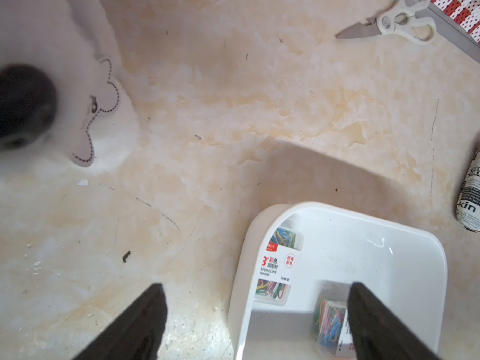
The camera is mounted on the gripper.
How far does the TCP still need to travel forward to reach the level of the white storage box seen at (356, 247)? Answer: 15.6 centimetres
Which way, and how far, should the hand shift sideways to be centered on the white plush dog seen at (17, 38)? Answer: 5.0 centimetres to the left
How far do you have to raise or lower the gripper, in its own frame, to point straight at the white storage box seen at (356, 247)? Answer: 13.3 centimetres down
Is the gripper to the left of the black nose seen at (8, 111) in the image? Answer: no
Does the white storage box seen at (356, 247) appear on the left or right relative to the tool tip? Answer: right
